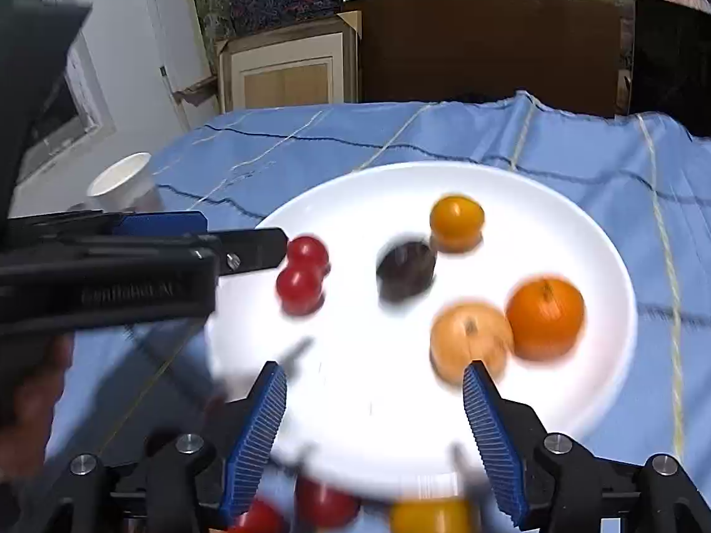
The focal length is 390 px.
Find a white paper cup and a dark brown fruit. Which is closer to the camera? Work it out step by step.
White paper cup: at (125, 188), depth ≈ 29.7 cm
Dark brown fruit: at (406, 267), depth ≈ 23.6 cm
Depths: 23.6 < 29.7
Closer: dark brown fruit
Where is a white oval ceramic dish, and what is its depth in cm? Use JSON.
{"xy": [372, 422], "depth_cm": 18.3}
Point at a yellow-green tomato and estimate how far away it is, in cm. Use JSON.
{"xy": [434, 532], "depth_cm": 12.0}
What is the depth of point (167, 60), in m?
1.175
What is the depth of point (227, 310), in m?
0.225
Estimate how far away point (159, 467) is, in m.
0.063
